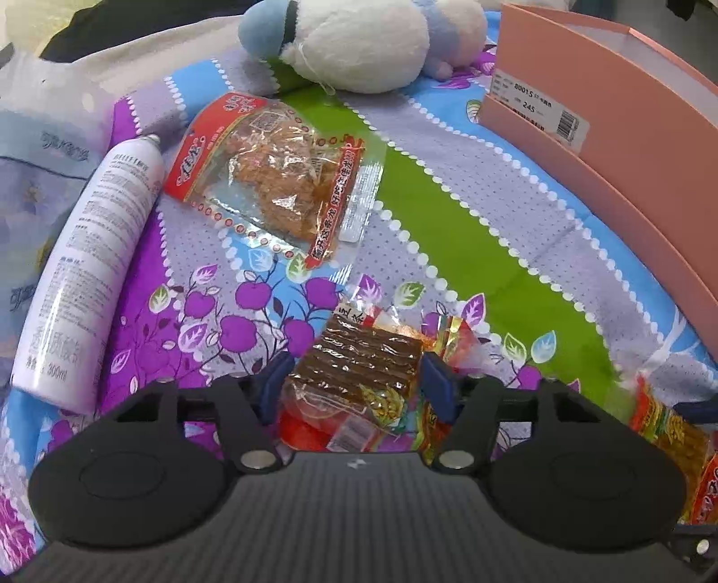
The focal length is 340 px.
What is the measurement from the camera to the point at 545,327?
0.16 metres

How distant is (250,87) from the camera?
0.28 m

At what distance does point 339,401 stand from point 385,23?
290 millimetres

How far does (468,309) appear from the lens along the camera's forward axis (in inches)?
7.00

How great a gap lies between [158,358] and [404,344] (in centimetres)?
13.5

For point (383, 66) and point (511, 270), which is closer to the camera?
point (511, 270)

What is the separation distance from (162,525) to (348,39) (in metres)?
0.31

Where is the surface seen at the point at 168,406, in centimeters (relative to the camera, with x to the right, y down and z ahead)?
(-5.0, 3.3, 7.4)

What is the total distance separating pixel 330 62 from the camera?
243 millimetres

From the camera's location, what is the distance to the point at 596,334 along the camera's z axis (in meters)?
0.16

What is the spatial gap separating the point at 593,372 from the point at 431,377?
0.10 m

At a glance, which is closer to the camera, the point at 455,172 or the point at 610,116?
the point at 610,116

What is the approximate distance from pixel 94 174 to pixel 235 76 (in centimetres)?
16.8

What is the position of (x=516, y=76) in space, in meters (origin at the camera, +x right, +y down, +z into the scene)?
(0.123, -0.160, 0.205)

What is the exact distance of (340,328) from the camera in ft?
0.53

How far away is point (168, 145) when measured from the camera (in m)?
0.26

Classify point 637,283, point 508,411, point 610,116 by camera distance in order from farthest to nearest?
point 637,283
point 610,116
point 508,411

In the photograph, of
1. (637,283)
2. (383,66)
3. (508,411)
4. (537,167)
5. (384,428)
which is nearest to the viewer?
(508,411)

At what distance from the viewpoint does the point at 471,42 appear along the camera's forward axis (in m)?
0.28

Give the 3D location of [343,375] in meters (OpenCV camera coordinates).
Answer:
(-0.006, 0.039, 0.140)

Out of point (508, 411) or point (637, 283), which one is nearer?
point (508, 411)

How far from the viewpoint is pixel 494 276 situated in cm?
18.6

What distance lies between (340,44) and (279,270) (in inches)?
7.86
